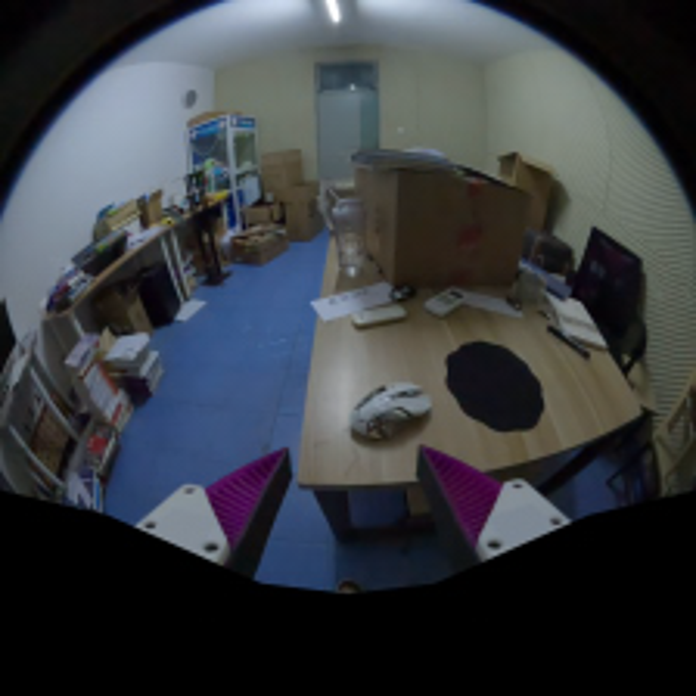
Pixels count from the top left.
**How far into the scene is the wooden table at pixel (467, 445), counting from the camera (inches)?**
13.8 inches.

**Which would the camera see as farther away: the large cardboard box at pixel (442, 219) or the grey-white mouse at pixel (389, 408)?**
The large cardboard box.

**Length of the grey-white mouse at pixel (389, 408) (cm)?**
12.0 centimeters.

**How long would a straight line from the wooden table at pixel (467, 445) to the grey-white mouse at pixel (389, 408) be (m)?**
0.132 meters.

